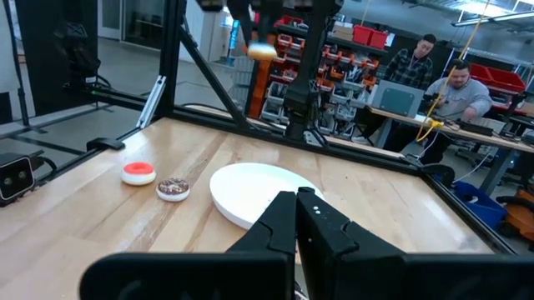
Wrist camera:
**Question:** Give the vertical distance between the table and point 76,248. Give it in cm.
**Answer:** 0.0

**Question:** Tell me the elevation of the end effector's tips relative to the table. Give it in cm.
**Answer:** 19.0

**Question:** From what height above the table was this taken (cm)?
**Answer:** 24.6

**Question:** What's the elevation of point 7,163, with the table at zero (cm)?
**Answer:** 5.1

